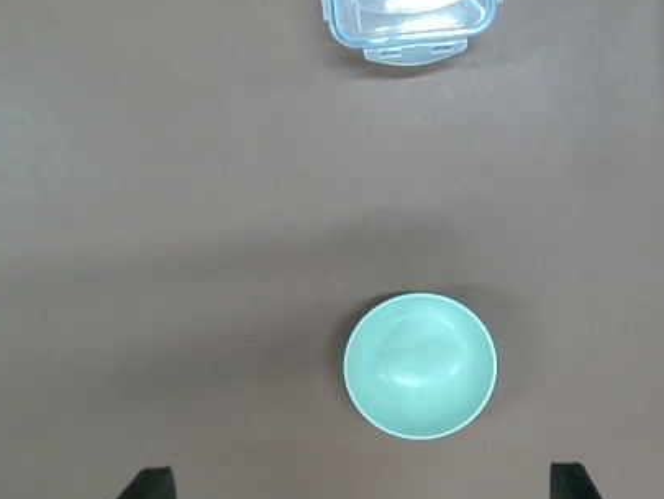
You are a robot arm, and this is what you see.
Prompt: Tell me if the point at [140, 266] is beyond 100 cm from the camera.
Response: No

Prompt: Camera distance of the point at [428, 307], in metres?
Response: 0.583 m

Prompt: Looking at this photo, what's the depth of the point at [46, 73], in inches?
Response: 23.5 in

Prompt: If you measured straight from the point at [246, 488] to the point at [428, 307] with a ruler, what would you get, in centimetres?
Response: 26.1 cm

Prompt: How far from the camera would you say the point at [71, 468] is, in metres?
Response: 0.666 m

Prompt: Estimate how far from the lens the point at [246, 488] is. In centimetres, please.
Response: 64.7 cm

